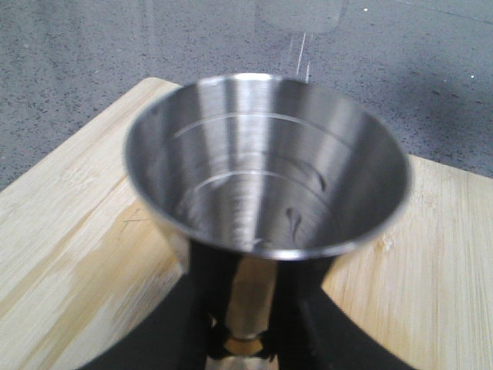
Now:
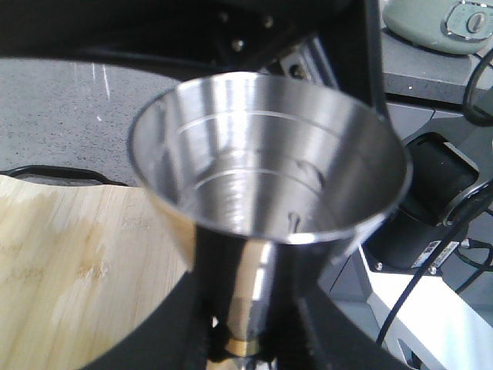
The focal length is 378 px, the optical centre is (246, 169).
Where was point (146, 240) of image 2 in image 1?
[435, 220]
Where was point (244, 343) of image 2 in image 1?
moved
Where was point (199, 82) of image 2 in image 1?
moved
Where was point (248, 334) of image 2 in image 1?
moved
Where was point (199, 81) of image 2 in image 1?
moved
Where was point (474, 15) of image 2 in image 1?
out of view
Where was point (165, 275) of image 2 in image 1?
[469, 273]
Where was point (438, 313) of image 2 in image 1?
out of view
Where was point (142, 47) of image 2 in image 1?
moved
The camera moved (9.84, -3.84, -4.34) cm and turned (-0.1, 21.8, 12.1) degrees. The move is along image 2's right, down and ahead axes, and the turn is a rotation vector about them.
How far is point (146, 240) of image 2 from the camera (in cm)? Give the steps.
In image 1: (435, 220)
Lens distortion: small
With the camera's turn undone = (435, 220) rotated by (0.1, -21.8, -12.1) degrees = (284, 192)
Shift in x = 284 - 146 = 138 px
Pixels from centre = 284 - 246 = 38 px
Depth = (focal length * move right - pixels from centre * move ahead) / shift = (378 * 9.84 - 38 * (-4.34)) / 138 = (3719.52 - (-164.92)) / 138 = 3884.44 / 138 = 28.1 cm
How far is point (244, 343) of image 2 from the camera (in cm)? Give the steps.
In image 1: it moved, so can't triangulate
Estimated depth: about 8.7 cm
